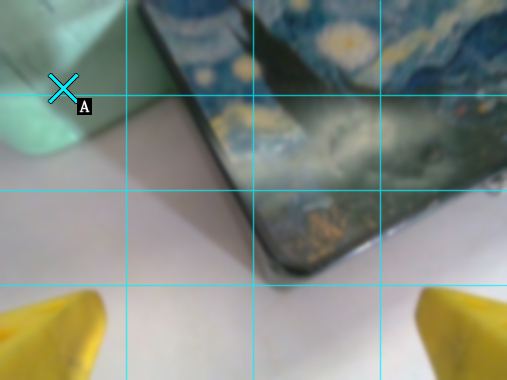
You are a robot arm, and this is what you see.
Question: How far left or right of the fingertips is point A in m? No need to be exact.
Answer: left by 0.12

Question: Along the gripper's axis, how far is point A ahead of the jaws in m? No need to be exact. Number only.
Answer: 0.12

